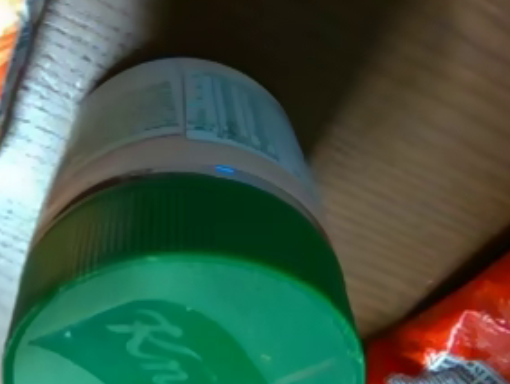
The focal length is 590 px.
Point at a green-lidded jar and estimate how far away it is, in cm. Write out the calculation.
Location: (183, 374)
Endpoints: (8, 340), (321, 231)
Size in the image = √((321 − 8)² + (340 − 231)²) = 331 px
Real size ≈ 5.9 cm
Depth = focal length × real size / size in the image = 590 × 5.9 / 331 = 10.5 cm
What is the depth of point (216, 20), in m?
0.148
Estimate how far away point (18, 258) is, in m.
0.195
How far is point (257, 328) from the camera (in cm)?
9.9
